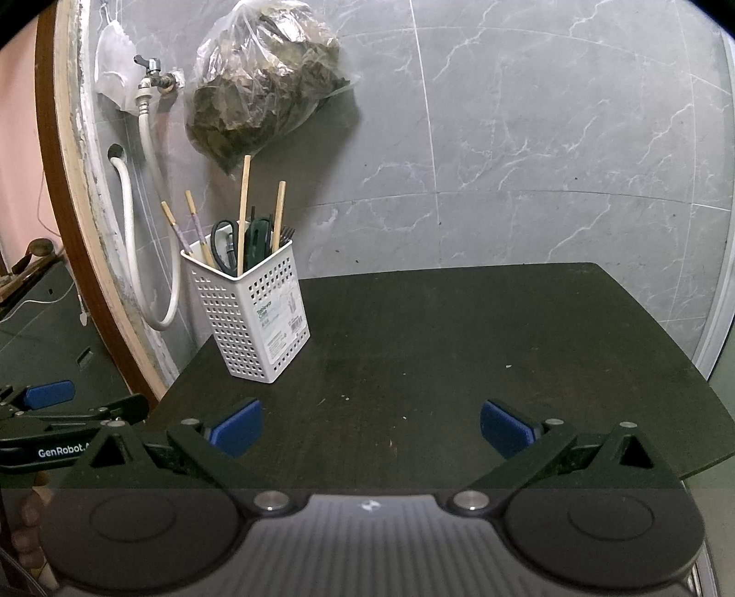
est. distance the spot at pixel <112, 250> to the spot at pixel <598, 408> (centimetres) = 85
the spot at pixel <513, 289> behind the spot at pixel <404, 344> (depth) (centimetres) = 9
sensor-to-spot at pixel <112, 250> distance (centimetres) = 55
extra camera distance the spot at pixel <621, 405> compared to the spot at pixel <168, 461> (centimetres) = 21
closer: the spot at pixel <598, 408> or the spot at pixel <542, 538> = spot at pixel <542, 538>
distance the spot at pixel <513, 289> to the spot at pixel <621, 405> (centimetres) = 28
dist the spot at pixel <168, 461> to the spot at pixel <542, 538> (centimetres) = 9
